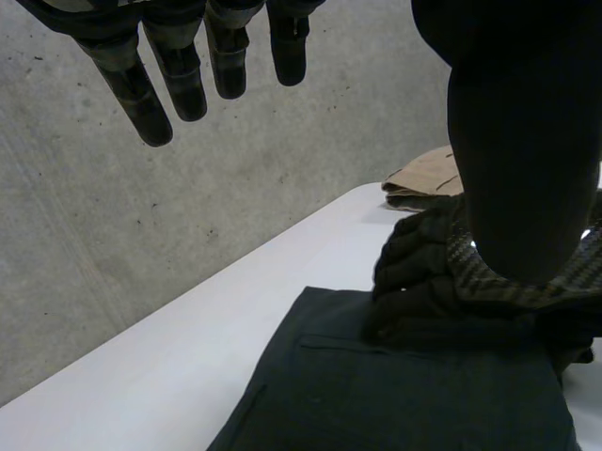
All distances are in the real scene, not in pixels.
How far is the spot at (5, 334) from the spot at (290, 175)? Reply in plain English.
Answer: ~57.1 centimeters
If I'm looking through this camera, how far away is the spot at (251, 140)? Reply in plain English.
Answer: 76.3 centimeters from the camera.
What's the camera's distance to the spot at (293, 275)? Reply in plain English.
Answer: Approximately 57.8 centimeters.
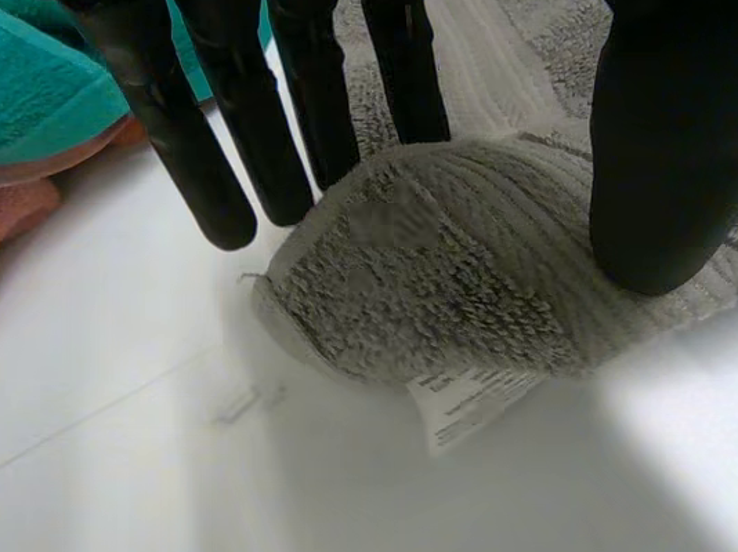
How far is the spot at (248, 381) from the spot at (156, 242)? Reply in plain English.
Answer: ~9.6 centimeters
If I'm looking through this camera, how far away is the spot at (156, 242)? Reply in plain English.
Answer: 23.9 centimeters from the camera.
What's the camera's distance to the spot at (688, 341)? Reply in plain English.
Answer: Approximately 13.4 centimeters.
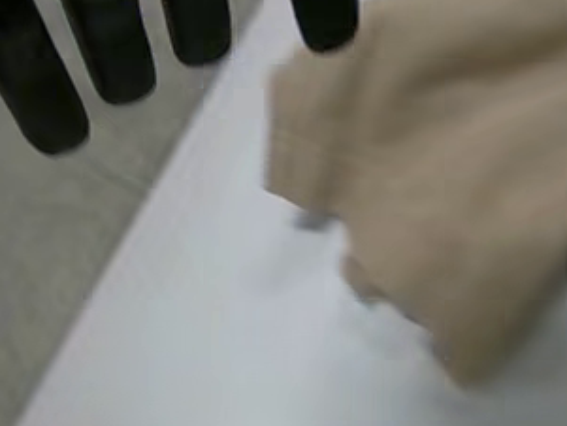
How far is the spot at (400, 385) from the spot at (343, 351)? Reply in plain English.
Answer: ~4.7 centimeters
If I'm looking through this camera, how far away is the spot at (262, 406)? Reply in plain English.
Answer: 36.8 centimeters from the camera.
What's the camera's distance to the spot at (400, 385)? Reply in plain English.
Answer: Approximately 29.8 centimeters.
